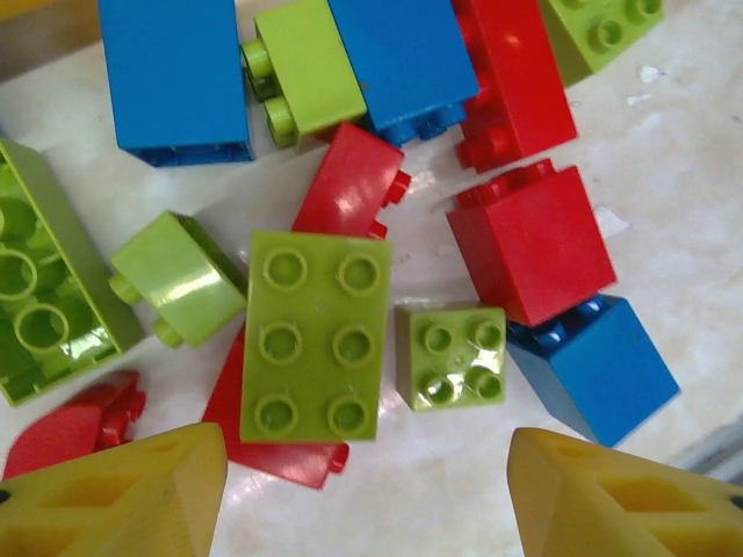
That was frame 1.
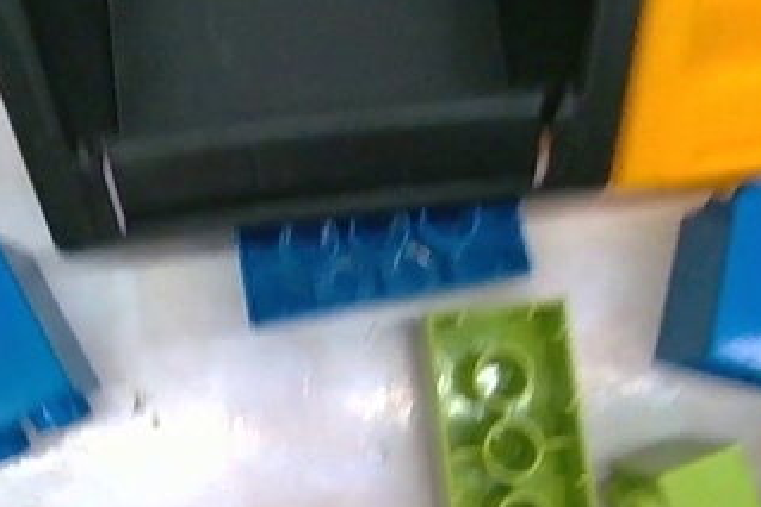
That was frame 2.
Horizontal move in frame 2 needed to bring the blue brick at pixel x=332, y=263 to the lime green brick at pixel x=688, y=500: right.
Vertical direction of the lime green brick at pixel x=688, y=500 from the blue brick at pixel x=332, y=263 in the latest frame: down
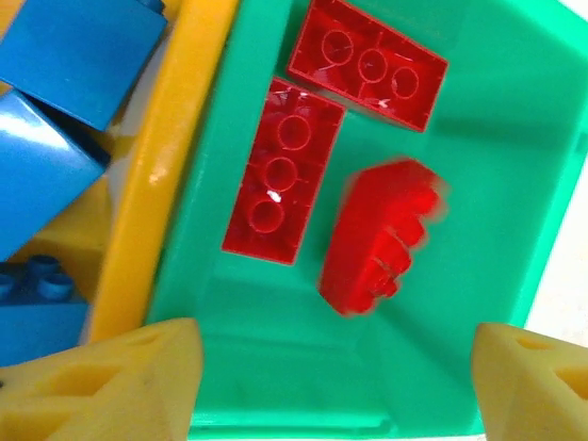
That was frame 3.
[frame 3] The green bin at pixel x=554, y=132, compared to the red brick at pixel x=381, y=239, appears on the right side in the image.
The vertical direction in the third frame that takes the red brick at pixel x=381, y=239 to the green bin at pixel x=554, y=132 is up.
